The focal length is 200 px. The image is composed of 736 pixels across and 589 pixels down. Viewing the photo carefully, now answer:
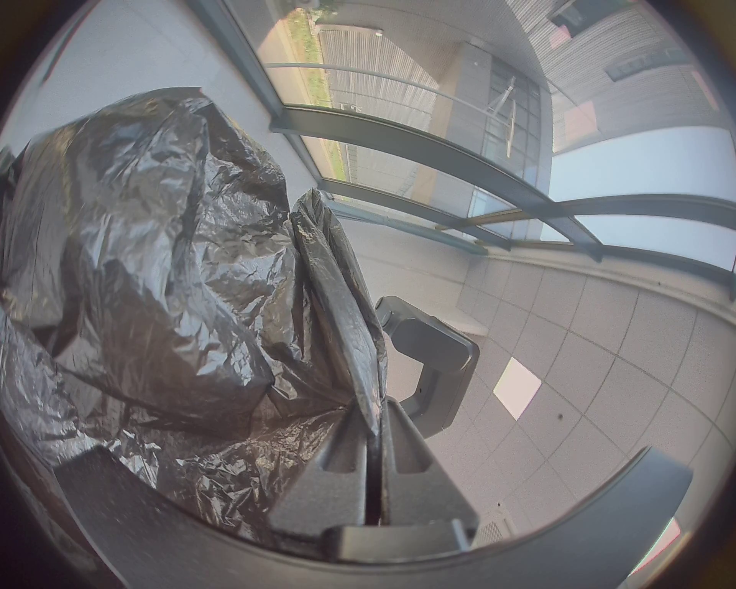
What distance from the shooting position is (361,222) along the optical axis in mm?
3454

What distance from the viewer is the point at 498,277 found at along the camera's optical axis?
2958mm

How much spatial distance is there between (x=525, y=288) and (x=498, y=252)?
2.795 ft

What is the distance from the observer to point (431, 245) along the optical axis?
375.3 centimetres

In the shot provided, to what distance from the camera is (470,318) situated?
11.380 feet

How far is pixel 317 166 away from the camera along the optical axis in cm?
180.2

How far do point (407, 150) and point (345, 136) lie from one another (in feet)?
1.19

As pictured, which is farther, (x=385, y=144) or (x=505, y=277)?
(x=505, y=277)

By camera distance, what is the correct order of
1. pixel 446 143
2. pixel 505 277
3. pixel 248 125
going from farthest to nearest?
1. pixel 505 277
2. pixel 446 143
3. pixel 248 125

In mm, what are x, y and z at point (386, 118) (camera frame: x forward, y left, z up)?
(885, -109, 987)

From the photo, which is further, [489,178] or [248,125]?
[489,178]

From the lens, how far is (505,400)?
1.99m

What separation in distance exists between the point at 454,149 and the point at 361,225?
2611mm

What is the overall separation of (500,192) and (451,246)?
3.00 m

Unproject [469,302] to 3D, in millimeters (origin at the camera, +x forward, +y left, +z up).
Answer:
(3597, -1965, -127)

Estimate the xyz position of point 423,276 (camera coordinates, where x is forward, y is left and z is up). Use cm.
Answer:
(389.5, -112.5, 38.1)

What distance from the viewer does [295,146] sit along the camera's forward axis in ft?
4.54

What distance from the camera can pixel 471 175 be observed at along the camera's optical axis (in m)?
1.01

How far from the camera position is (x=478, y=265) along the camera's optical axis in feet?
11.42

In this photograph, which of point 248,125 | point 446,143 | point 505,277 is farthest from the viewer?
point 505,277

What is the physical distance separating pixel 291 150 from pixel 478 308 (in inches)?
140.97

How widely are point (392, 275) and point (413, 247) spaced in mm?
668
